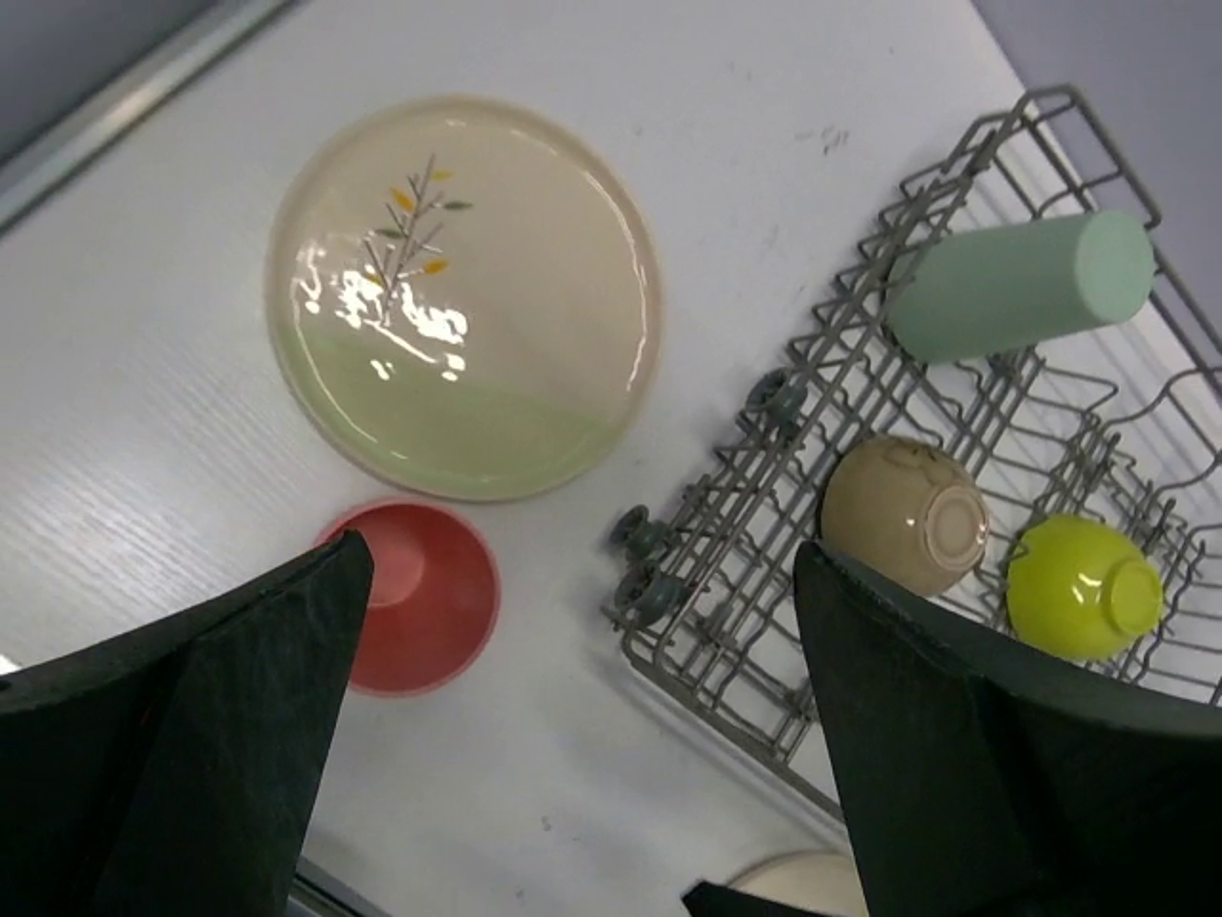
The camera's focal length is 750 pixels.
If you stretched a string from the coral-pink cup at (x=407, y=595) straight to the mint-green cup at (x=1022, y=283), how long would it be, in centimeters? 37.3
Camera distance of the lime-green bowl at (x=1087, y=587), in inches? 20.1
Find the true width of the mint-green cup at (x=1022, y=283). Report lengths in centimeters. 7.2
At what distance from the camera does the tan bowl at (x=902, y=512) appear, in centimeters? 44.1
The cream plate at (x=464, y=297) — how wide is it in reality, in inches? 8.3
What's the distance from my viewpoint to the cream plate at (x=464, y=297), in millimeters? 394
